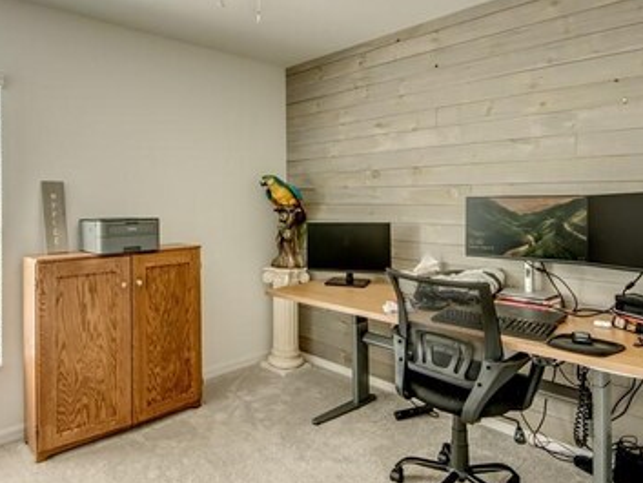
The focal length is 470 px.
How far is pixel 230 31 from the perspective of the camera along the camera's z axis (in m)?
2.97

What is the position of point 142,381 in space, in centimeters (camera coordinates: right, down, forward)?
(-105, 81, 267)

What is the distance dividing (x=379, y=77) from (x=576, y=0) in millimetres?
1183

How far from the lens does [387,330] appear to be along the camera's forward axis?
334 centimetres

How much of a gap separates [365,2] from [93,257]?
6.91 feet

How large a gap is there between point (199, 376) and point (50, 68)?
206 cm

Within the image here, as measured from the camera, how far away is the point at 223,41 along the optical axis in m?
3.14

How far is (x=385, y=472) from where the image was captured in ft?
8.02

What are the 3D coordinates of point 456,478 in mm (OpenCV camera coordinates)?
(560, 1020, 2245)

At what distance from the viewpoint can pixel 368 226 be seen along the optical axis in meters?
3.20

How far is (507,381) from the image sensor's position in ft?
6.89

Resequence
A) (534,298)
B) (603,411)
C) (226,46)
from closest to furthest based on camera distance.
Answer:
(603,411) → (534,298) → (226,46)

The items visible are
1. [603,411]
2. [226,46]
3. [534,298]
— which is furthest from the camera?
[226,46]

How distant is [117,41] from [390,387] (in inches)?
115

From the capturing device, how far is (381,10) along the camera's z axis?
2.81 meters

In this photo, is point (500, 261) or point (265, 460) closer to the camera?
point (265, 460)

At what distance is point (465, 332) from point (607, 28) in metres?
1.67

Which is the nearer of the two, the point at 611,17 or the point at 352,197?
the point at 611,17

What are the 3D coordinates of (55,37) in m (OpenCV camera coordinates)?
(-1.54, -1.18, 2.45)

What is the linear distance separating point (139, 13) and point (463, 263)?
2.46 meters

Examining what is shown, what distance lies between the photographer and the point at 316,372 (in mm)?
3701

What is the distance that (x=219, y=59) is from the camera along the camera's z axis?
3352 millimetres
